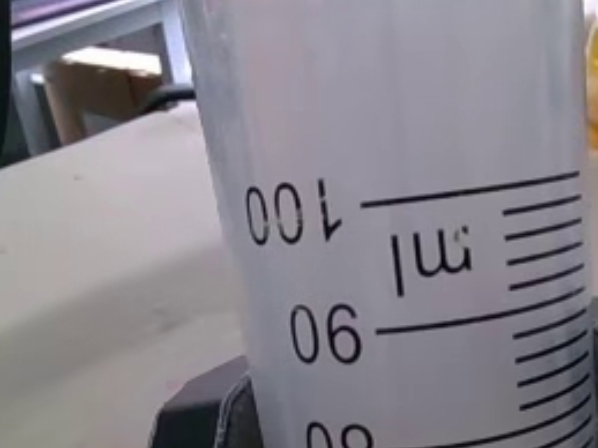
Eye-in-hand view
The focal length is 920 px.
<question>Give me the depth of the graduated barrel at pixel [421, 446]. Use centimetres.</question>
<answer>7 centimetres</answer>
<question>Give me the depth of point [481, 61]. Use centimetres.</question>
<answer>7 centimetres</answer>
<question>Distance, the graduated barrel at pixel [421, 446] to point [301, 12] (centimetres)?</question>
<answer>3 centimetres</answer>
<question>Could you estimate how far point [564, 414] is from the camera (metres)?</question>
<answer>0.07 metres</answer>
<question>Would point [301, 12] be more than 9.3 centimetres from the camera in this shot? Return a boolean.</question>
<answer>false</answer>
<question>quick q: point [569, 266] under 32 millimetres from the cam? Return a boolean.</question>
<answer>false</answer>
